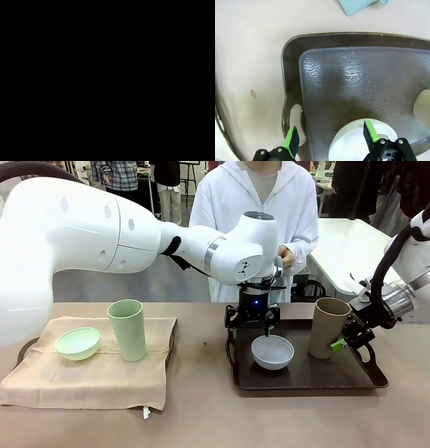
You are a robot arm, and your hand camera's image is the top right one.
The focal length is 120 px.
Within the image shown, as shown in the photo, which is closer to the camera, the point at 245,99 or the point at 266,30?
the point at 266,30

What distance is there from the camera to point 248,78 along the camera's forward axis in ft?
0.62

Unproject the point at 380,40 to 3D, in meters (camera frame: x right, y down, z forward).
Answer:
(0.085, -0.062, 0.157)

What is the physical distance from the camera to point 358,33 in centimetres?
14.6

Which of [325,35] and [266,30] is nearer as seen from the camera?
[325,35]

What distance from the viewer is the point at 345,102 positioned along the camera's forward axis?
7.69 inches

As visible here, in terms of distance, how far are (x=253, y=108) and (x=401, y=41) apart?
0.928 ft

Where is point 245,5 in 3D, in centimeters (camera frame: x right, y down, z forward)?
(-14.0, -14.0, 15.9)

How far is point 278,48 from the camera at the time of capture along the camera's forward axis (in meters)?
0.18

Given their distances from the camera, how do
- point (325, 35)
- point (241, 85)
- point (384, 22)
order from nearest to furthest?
point (325, 35)
point (384, 22)
point (241, 85)

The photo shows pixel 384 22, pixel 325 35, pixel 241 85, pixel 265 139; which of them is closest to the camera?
pixel 325 35

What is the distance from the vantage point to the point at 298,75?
18.3 centimetres

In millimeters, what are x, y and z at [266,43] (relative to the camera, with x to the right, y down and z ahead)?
(-90, -64, 177)

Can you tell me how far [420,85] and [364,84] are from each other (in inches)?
5.11

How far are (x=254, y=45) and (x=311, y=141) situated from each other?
0.20 meters

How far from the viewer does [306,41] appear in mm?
157

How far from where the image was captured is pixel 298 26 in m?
0.17

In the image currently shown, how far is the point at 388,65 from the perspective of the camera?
181 mm

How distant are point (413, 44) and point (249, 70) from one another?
0.944 feet

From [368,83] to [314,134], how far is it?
0.13 m

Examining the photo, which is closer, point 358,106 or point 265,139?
point 358,106

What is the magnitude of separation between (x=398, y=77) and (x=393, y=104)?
5.0cm

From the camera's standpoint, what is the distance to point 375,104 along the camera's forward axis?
0.20 meters
